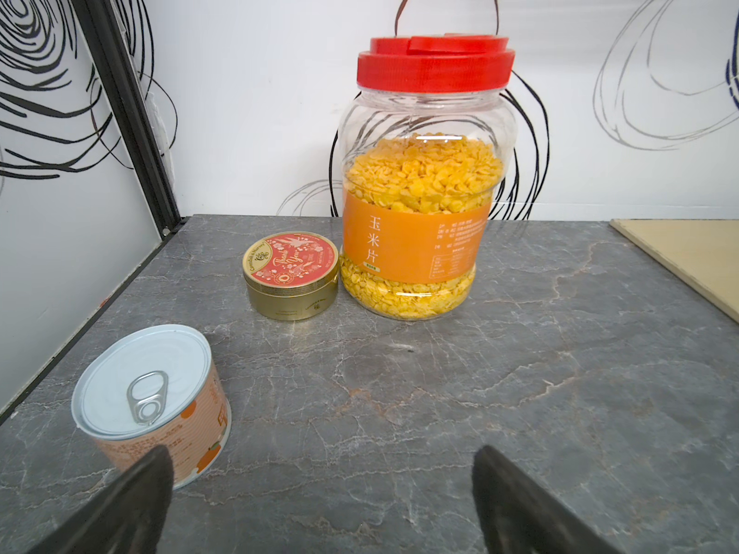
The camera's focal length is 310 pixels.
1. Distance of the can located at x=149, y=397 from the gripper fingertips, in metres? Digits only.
0.126
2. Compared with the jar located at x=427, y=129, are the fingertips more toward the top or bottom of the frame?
bottom
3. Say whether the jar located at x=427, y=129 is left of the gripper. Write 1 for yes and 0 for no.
0
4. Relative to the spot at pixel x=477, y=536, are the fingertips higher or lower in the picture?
higher
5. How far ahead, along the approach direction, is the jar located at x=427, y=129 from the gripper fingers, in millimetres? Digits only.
169
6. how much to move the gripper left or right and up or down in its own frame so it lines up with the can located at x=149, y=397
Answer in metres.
0.098 left and 0.045 down
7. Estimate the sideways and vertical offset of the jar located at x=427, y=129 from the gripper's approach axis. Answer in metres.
0.070 right and 0.079 up
